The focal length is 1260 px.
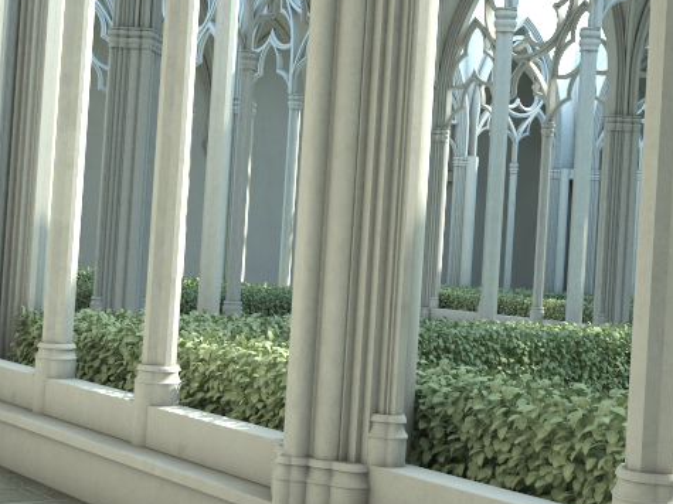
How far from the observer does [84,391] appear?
7.43 metres

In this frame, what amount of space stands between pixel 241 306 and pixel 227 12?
271 inches

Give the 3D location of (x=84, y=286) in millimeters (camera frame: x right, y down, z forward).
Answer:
(-3202, 441, 15862)

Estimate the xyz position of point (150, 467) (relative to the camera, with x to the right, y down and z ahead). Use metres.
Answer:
(-0.95, 1.10, 6.40)

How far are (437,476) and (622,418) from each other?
790 millimetres

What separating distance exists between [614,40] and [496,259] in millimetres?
9406

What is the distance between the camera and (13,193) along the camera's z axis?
30.5 ft

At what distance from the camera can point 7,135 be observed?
30.5 feet

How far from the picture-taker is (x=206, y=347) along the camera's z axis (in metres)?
7.32

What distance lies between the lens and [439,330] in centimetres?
1109

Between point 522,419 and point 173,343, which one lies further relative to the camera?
point 173,343

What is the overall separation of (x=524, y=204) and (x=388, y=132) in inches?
1294

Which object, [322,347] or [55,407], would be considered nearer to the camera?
[322,347]

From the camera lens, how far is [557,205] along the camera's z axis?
32.4 meters

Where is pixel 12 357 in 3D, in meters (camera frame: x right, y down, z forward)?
(-2.41, 0.78, 9.25)

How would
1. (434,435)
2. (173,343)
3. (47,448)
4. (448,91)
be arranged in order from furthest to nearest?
(448,91) → (47,448) → (173,343) → (434,435)

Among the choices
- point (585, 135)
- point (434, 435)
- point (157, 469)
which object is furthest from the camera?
point (585, 135)

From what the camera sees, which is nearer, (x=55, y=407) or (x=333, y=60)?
(x=333, y=60)

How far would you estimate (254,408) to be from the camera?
6912 millimetres

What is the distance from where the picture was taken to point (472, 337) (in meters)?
11.0

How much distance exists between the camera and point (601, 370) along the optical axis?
12.1 metres

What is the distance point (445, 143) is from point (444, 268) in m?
11.8

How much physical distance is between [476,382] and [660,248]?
6.12 ft
